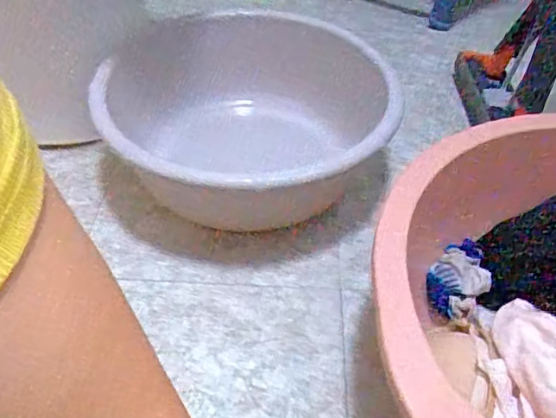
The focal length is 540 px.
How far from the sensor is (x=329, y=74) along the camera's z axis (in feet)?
2.58

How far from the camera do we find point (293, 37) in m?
0.75

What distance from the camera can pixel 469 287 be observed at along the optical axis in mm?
535

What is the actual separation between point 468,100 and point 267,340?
49.6 cm

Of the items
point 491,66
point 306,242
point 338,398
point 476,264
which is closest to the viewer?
point 338,398

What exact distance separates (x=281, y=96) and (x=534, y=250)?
43.5 centimetres

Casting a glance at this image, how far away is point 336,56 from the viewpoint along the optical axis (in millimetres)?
753

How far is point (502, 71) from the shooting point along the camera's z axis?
0.77 meters

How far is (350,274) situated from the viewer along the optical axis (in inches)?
23.70

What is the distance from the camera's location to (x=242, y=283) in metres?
0.59

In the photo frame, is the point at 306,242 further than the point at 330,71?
No

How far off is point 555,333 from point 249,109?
1.712 feet

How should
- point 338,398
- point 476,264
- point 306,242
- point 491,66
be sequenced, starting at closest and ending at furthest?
point 338,398
point 476,264
point 306,242
point 491,66

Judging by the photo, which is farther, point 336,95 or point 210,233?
point 336,95

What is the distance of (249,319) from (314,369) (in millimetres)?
84

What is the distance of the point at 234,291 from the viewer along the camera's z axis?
22.84 inches

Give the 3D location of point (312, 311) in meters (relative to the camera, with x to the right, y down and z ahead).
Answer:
(0.037, 0.108, 0.566)

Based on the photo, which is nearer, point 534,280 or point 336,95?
point 534,280

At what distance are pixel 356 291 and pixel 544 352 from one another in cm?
20.3

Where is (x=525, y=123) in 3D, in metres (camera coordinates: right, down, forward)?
(0.241, -0.084, 0.525)

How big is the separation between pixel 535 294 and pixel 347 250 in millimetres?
199

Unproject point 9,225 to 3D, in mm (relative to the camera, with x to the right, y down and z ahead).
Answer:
(-67, 4, 134)

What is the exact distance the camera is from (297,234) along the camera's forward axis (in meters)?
0.64
